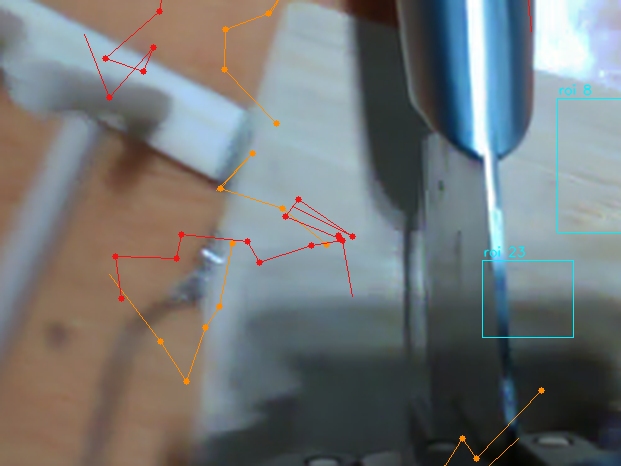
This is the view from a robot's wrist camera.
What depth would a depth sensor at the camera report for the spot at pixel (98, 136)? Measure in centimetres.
30.1 cm
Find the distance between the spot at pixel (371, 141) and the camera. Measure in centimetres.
27.8 cm
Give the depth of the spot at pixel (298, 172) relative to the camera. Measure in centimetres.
28.0 cm
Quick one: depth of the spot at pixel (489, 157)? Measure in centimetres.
17.5 cm
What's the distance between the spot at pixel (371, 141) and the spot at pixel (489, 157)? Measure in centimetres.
10.5 cm
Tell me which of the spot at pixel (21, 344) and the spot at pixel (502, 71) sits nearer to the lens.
the spot at pixel (502, 71)
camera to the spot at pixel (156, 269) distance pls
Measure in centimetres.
30.3 cm
